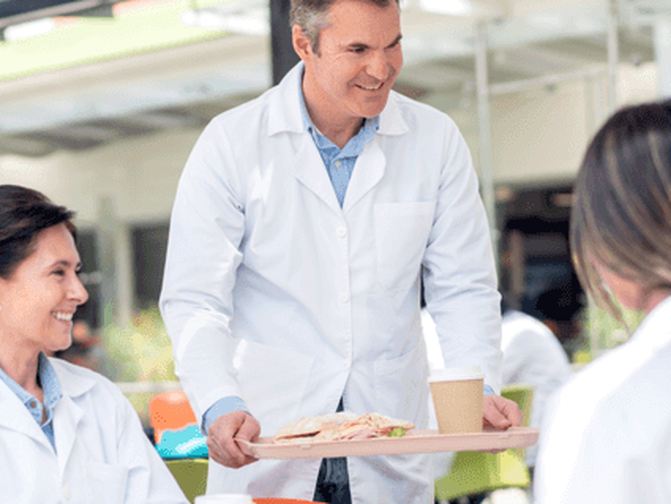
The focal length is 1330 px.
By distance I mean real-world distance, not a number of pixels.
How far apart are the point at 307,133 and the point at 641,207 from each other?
1.66m

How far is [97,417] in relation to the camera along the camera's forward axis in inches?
94.6

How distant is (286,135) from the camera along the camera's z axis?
3059mm

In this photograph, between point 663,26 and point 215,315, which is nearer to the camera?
point 215,315

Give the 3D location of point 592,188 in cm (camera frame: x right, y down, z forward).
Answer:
(29, -7, 149)

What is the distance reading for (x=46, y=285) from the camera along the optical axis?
7.92 ft

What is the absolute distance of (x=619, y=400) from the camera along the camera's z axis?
135 cm

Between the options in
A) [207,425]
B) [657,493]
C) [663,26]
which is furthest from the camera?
[663,26]

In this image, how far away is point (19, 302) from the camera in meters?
2.39

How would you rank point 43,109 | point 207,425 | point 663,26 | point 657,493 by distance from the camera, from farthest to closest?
point 43,109 > point 663,26 > point 207,425 > point 657,493

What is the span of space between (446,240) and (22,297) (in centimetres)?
109

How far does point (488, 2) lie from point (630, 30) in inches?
41.8

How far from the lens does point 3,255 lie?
2.40 m

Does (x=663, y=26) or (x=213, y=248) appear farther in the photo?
(x=663, y=26)

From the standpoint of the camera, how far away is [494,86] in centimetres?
945

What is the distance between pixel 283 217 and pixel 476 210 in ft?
1.54

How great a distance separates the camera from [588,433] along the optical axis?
1.34 meters

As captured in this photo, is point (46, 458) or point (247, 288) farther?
point (247, 288)

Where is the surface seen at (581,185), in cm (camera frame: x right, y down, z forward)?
(28, -7, 151)

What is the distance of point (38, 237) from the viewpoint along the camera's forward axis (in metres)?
2.44

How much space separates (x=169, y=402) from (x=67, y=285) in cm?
324

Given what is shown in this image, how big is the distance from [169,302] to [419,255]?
58 cm

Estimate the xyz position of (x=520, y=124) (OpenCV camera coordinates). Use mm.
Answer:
(1287, -890, 9314)
